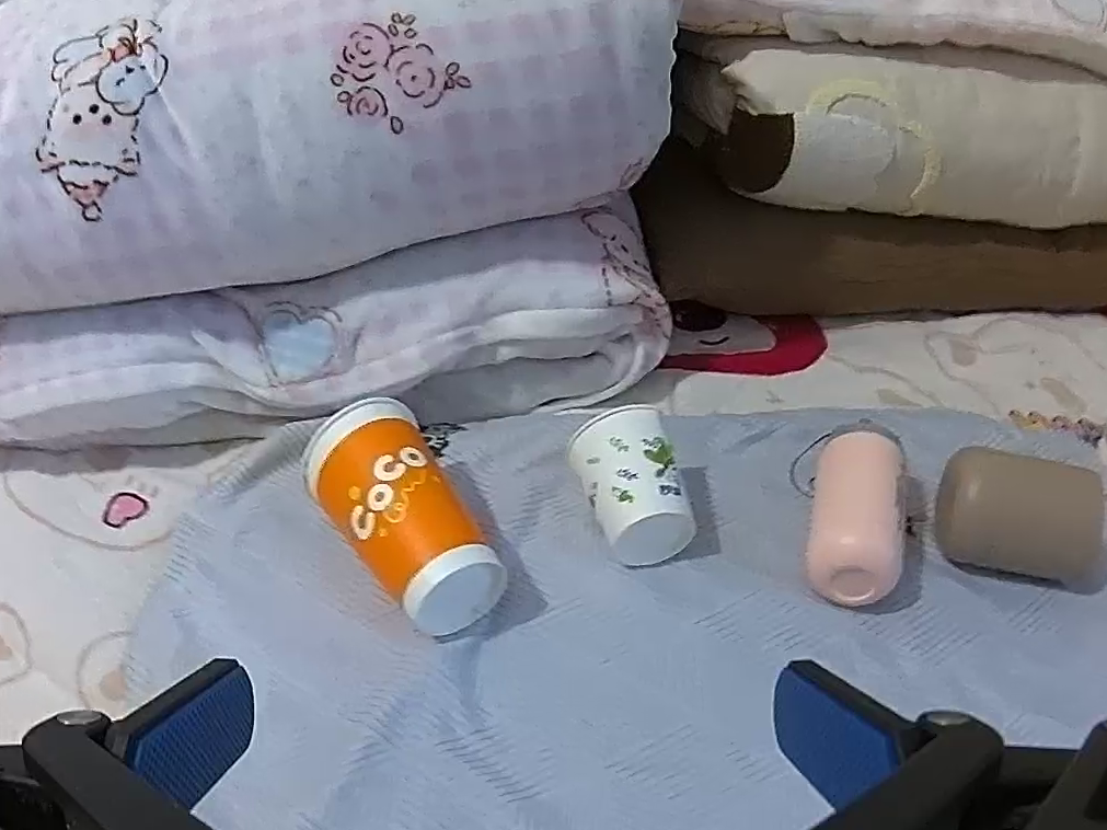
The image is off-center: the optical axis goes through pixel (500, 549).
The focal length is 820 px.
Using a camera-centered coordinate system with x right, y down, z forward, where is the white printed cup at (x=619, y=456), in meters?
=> (0.068, -0.011, 0.485)
